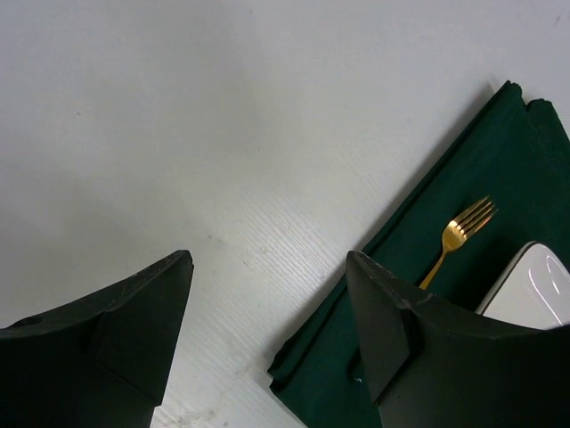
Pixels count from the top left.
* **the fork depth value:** 30 cm
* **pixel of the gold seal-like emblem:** gold seal-like emblem not found
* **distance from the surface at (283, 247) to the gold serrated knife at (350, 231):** not in frame
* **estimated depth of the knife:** knife not visible
